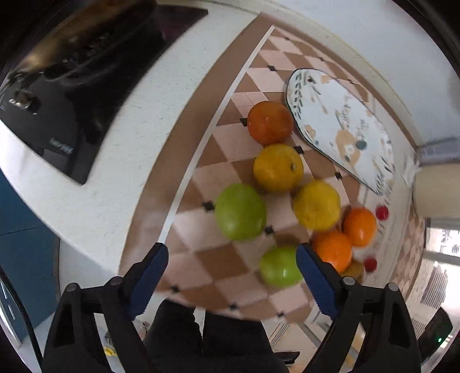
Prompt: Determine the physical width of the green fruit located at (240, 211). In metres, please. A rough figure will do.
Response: Around 0.05 metres across.

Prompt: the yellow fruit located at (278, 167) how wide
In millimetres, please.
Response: Close to 53 millimetres.

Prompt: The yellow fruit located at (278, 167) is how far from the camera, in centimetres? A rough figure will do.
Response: It's about 18 centimetres away.

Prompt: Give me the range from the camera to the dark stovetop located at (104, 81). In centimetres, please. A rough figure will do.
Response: 18 centimetres.

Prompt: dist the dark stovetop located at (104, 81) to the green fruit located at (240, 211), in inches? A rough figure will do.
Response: Estimated: 11 inches.

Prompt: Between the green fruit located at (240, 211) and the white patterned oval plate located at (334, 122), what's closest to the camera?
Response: The green fruit is closer.

